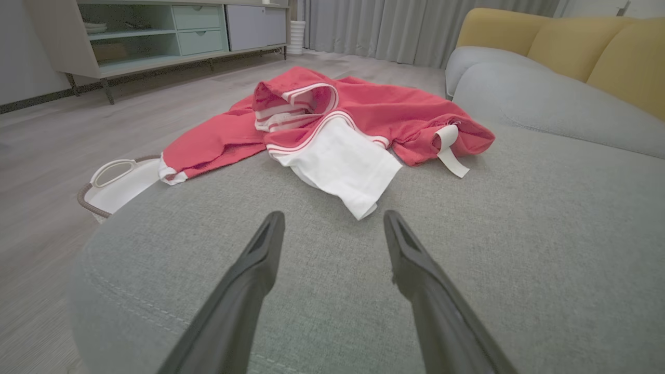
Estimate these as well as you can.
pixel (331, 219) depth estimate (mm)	201
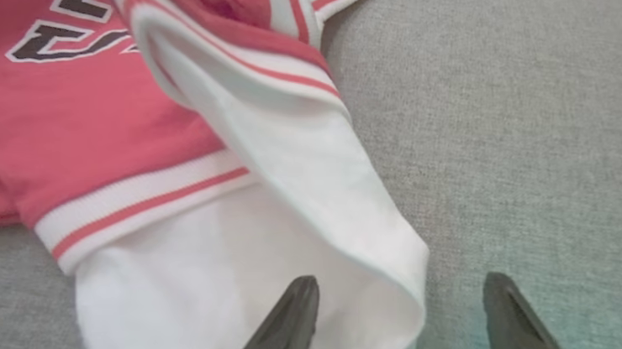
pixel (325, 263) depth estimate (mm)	112
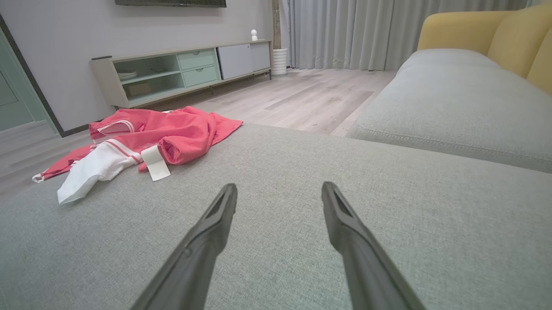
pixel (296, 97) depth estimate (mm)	2077
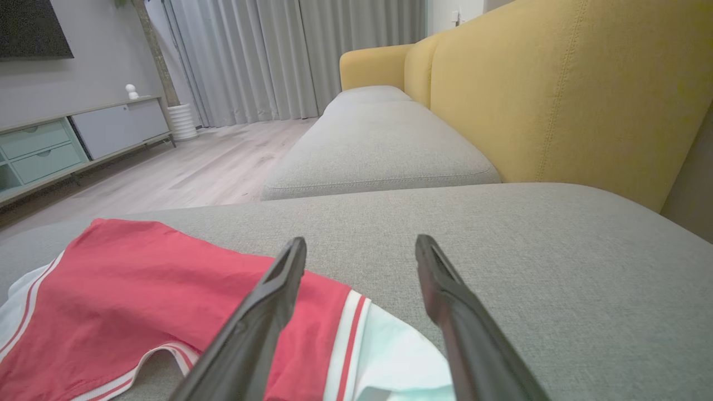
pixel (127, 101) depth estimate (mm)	2172
